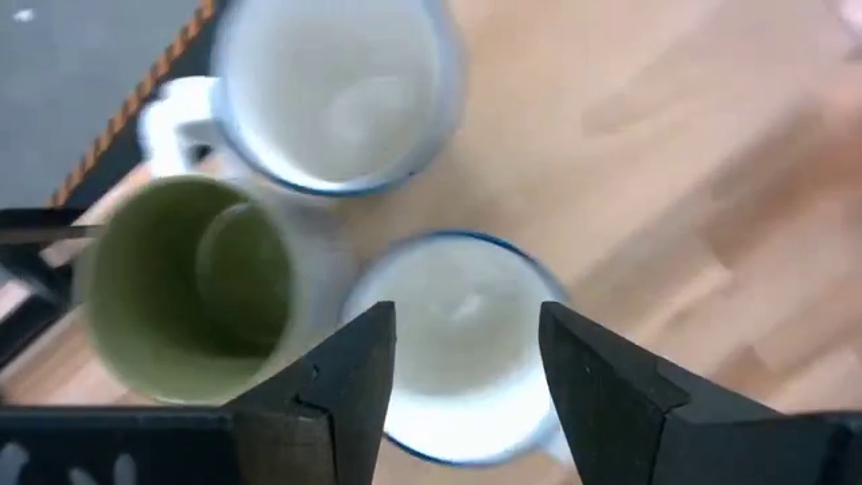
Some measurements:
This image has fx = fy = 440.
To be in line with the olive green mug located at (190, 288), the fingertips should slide 15 cm left.
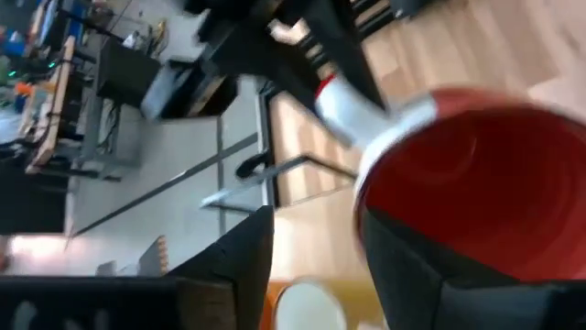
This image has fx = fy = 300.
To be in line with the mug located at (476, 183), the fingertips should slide 7 cm right.
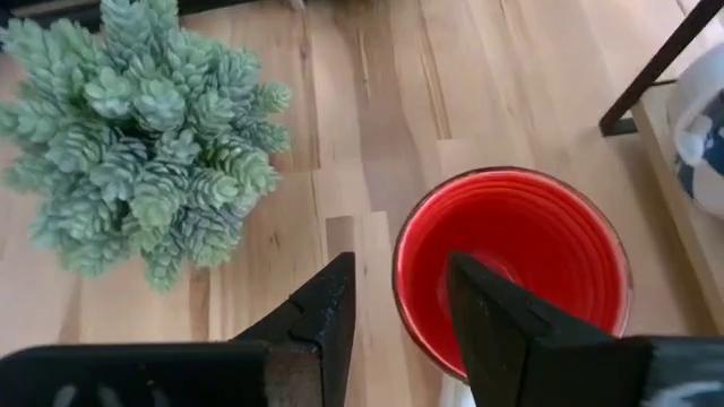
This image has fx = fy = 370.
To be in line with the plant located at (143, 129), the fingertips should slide 11 cm left.
